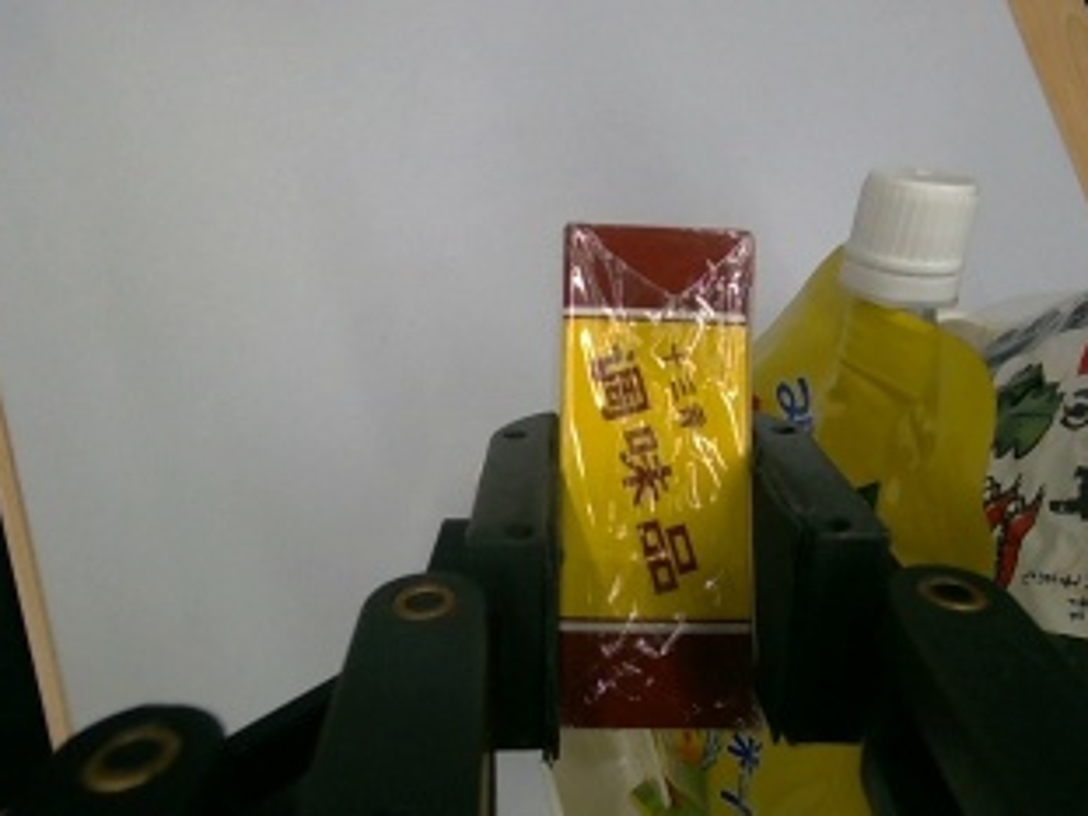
The white cap — how wide is it in reality? I need it in centimetres. Tell me briefly.
Answer: Best guess: 1.9 centimetres.
Find the distance between the small yellow box and the camera. I need it in centimetres. Answer in a sentence.
Answer: The small yellow box sits about 9.3 centimetres away.
How far is the white cap from where the picture was taken? I need it in centimetres. Tell me briefly.
Answer: Depth: 12.9 centimetres.
how far the white cap near (911, 229) from the small yellow box near (659, 439)
I need it in centimetres. Tell me briefly.
Answer: About 6.8 centimetres, straight-line.
